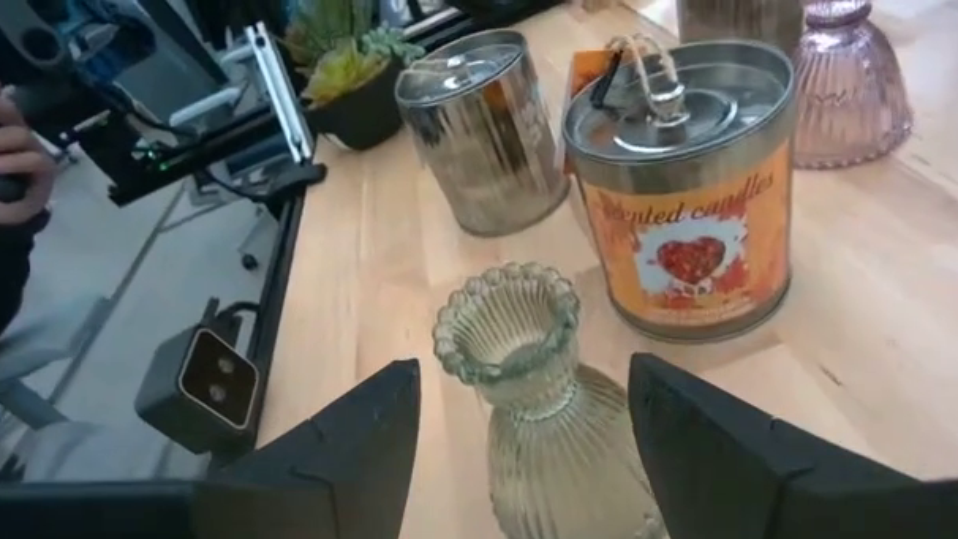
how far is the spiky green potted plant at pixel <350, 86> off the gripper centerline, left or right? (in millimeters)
left 118
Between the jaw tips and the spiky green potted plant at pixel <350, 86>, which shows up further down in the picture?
The jaw tips.
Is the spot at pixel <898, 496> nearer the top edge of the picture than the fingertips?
No.
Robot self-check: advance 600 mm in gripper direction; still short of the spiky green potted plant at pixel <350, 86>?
No.
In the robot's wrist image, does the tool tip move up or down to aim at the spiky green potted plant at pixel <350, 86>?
up
